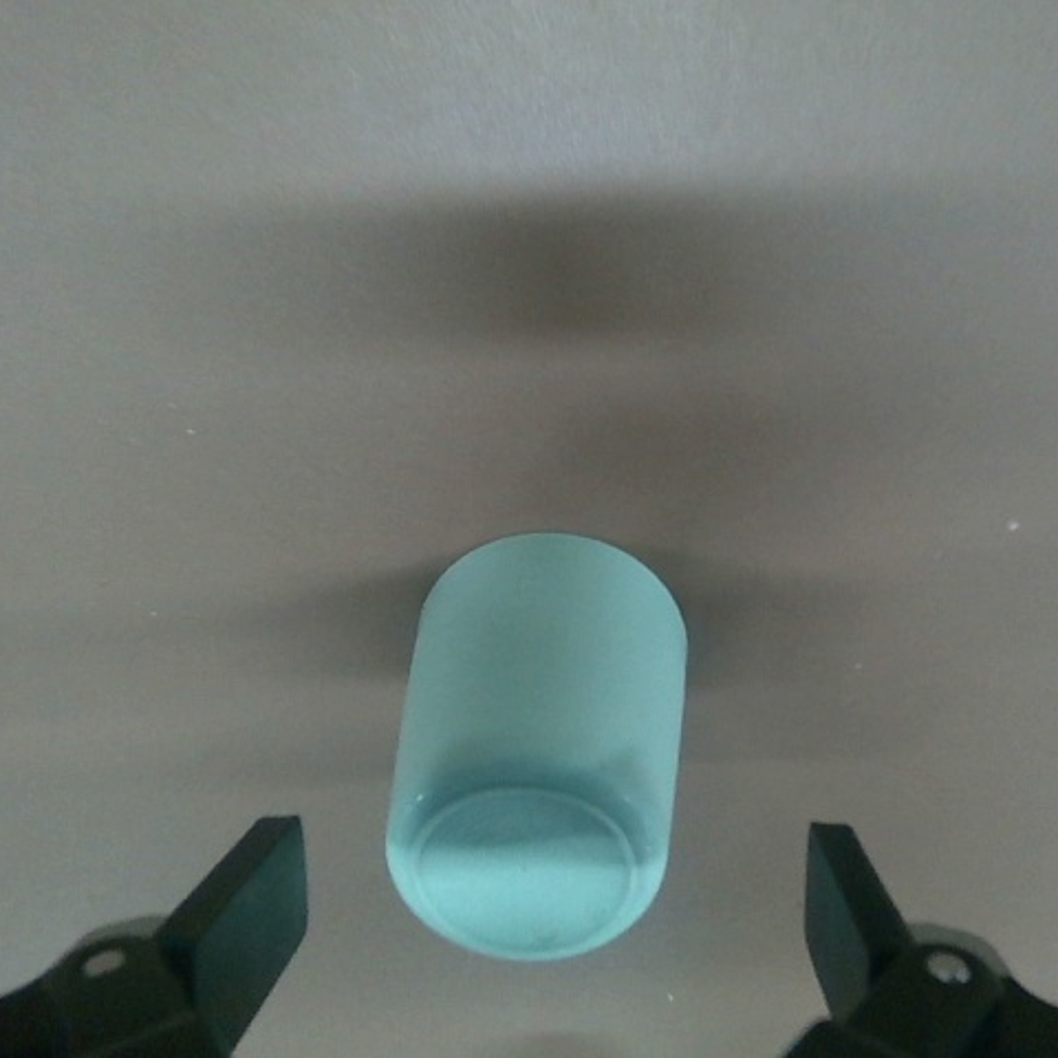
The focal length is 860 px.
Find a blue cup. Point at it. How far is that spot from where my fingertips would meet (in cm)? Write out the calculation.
Where the fingertips would meet: at (564, 843), depth: about 16.4 cm
Blue cup: at (543, 704), depth: about 17.3 cm
Forward = object depth - fingertip depth = 17.3 - 16.4 = 0.9 cm
Right of the fingertips: about -0.5 cm
Down from the fingertips: about -2.5 cm
Straight-line distance = sqrt(forward^2 + right^2 + down^2) = sqrt(0.9^2 + (-0.5)^2 + (-2.5)^2) = 2.7 cm
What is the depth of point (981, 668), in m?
0.248
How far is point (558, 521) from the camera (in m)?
0.227
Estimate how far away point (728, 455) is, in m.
0.220
